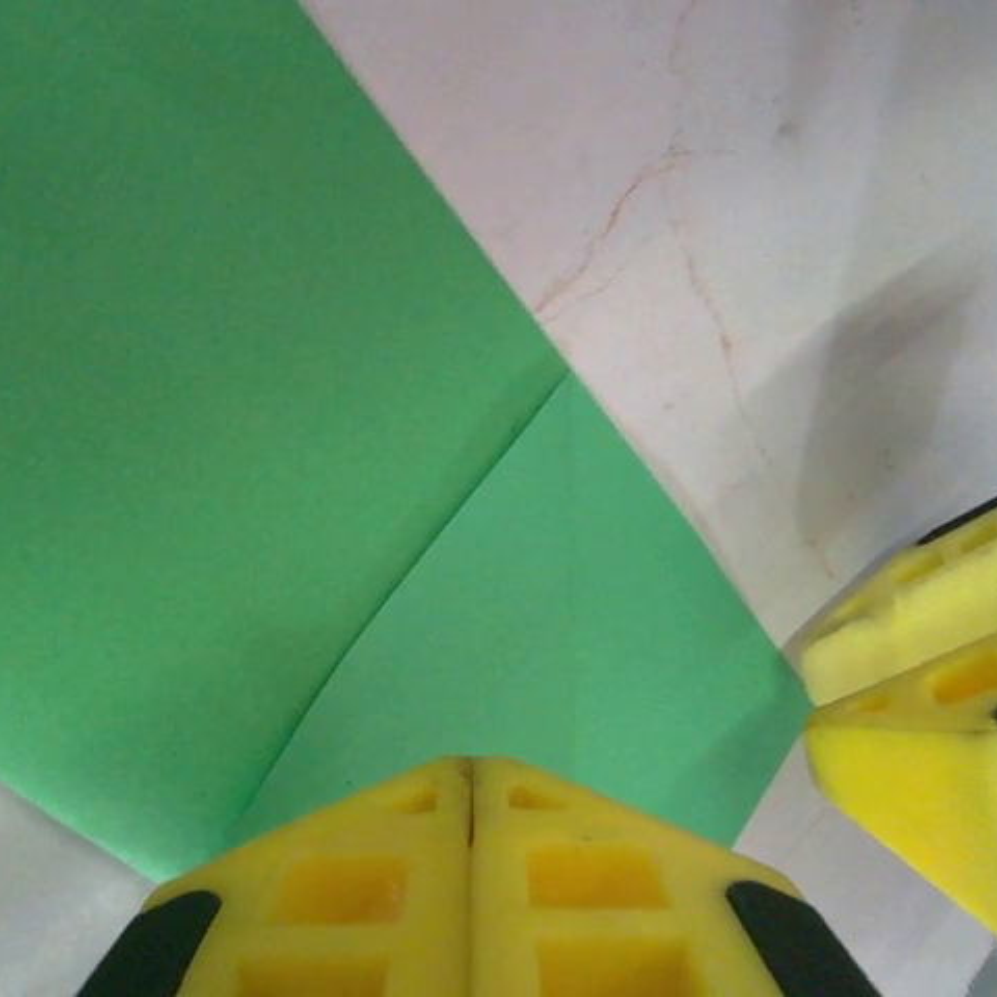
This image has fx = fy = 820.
Q1. fingertips to the green paper near 160,364 under 10 centimeters? Write 1 for yes and 0 for no.
A1. 1

